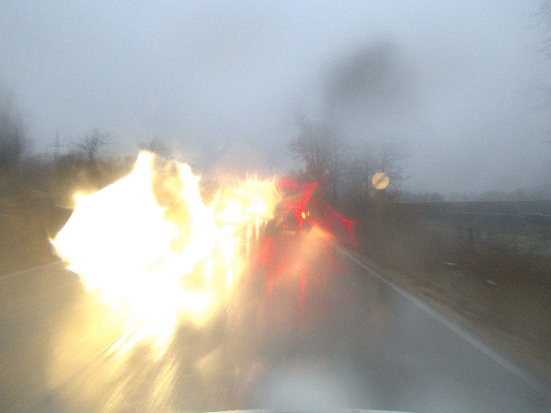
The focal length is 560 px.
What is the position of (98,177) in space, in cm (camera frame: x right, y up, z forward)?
(-1022, 160, 3233)

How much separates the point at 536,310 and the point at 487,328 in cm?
241

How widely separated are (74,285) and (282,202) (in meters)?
10.1

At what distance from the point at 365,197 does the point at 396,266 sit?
521 centimetres

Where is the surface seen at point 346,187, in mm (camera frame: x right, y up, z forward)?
(2456, 629, 19149)

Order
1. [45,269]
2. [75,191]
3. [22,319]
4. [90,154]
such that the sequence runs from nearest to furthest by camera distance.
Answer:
[22,319], [45,269], [75,191], [90,154]

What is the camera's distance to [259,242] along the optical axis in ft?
62.3

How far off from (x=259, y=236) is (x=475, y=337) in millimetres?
13099

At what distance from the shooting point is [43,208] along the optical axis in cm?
2428

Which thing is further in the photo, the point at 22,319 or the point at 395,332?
the point at 395,332

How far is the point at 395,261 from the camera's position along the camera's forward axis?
14.5m

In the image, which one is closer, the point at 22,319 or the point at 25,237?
the point at 22,319

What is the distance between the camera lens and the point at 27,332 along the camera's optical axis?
6.55m

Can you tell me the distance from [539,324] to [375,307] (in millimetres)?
11946

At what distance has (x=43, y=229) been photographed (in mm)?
22812

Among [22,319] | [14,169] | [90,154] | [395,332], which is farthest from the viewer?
[90,154]

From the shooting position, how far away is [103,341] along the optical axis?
625cm

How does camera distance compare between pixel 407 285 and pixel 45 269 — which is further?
pixel 45 269

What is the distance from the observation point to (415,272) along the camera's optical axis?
40.7ft

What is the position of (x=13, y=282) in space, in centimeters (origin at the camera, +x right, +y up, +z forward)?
(-512, -141, 1101)

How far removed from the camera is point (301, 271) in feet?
62.9

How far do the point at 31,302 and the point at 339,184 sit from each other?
12.2m

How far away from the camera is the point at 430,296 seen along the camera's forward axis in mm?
9338
